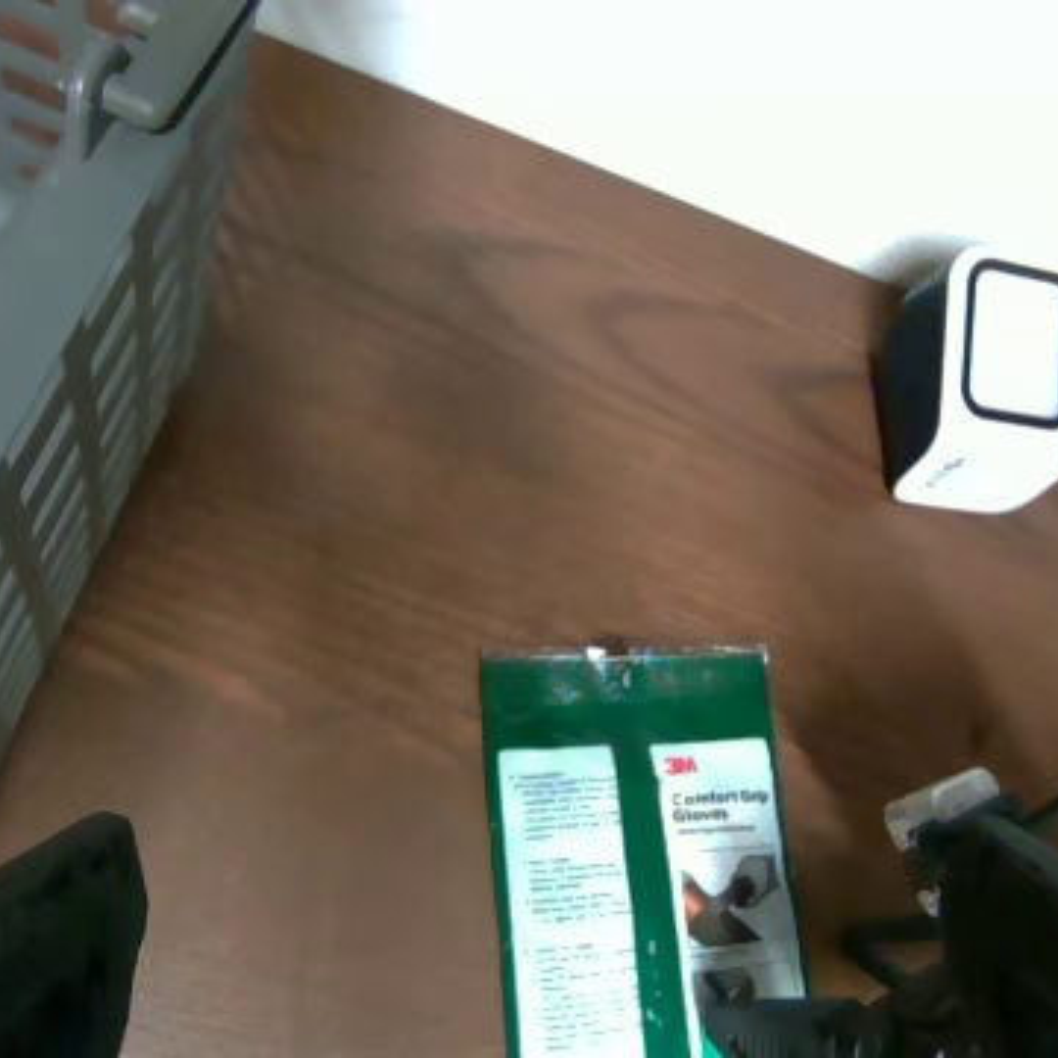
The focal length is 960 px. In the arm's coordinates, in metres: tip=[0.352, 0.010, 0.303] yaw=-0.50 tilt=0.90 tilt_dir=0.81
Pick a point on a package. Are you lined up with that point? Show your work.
Package: at (630, 747)
Where the gripper would land if lowered straight down: (280, 919)
Error right in the image ≈ 0.148 m
Error up in the image ≈ 0.076 m
Image right, in the arm's axes = (cos(yaw), sin(yaw)) = (cos(-0.50), sin(-0.50)) = (0.878, -0.479)
Image up, in the arm's axes = (-sin(yaw), cos(yaw)) = (0.479, 0.878)
Move = error right × image right + error up × image up = 0.148 × (0.878, -0.479) + 0.076 × (0.479, 0.878) = (0.166, -0.004) m
Goal = tip + move = (0.352, 0.010) + (0.166, -0.004) = (0.518, 0.006) m
Length of the move = √(0.166² + (-0.004)²) = 0.166 m
Lined up (within 0.02 m)? 0.166 ≥ 0.02, so no
